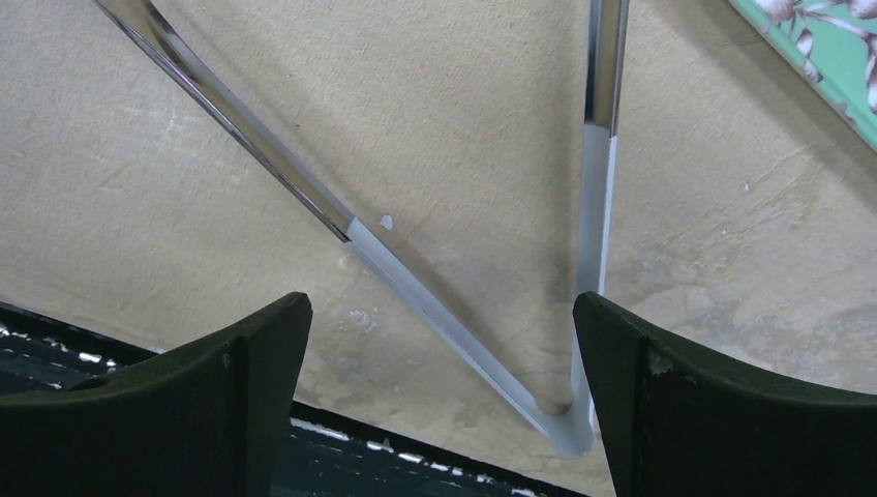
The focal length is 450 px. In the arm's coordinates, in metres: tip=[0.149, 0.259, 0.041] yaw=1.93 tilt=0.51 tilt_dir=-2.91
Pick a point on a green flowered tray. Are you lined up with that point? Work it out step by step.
Green flowered tray: pixel (820, 31)
Where the gripper would land: (437, 263)
Error right in the image ≈ 0.132 m
Error up in the image ≈ 0.084 m
Image right, in the arm's axes = (cos(yaw), sin(yaw)) = (cos(1.93), sin(1.93)) = (-0.352, 0.936)
Image up, in the arm's axes = (-sin(yaw), cos(yaw)) = (-0.936, -0.352)
Move = error right × image right + error up × image up = 0.132 × (-0.352, 0.936) + 0.084 × (-0.936, -0.352) = (-0.125, 0.094) m
Target = tip + move = (0.149, 0.259) + (-0.125, 0.094) = (0.024, 0.353) m
Length of the move = √((-0.125)² + 0.094²) = 0.156 m
Lined up (within 0.02 m)? 0.156 ≥ 0.02, so no
